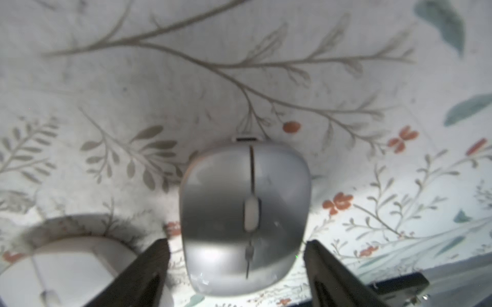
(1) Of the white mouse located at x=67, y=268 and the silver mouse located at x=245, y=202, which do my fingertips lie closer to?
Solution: The silver mouse.
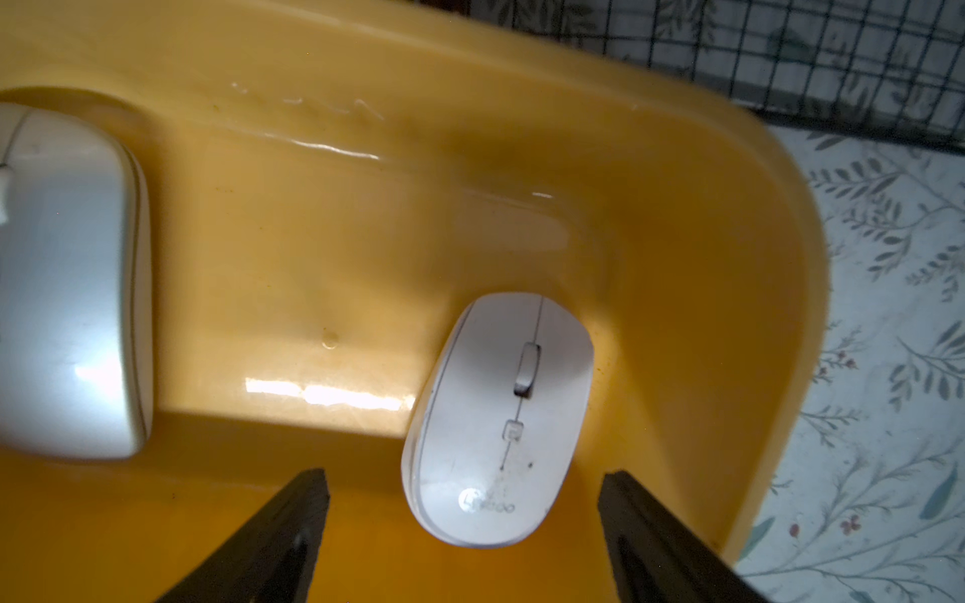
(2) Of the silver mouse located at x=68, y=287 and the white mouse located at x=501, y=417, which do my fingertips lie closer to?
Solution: The white mouse.
